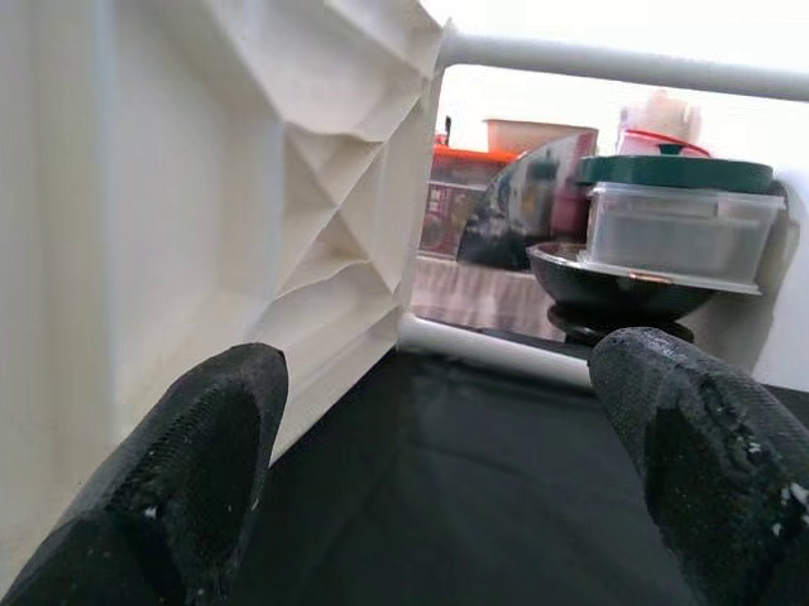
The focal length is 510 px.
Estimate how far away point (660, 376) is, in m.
0.08
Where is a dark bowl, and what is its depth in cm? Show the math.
Location: (577, 287)
Endpoints: (530, 260), (685, 315)
Size in pixels = √((685 − 530)² + (315 − 260)²) = 164 px
Physical size ≈ 27.3 cm
Distance = focal length × physical size / size in pixels = 510 × 27.3 / 164 = 84.9 cm
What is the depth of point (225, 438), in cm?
7.5
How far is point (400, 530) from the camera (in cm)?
35.6
